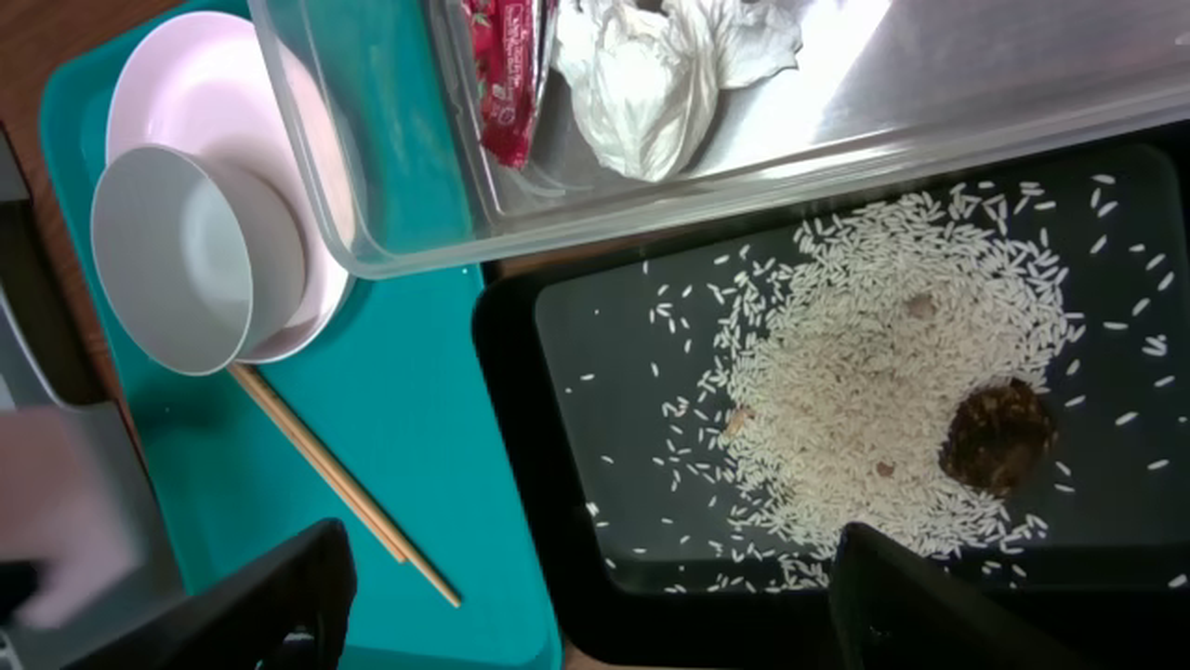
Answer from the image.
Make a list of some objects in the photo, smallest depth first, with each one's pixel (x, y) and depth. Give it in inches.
crumpled white tissue: [646, 86], 7.9 in
brown round object: [995, 436], 8.4 in
red snack wrapper: [506, 34], 9.2 in
clear plastic container: [378, 101], 9.3 in
white rice pile: [852, 365], 9.6 in
black tray: [581, 361], 11.5 in
pink plate: [199, 84], 13.0 in
teal tray: [395, 388], 13.4 in
white cup: [199, 263], 14.3 in

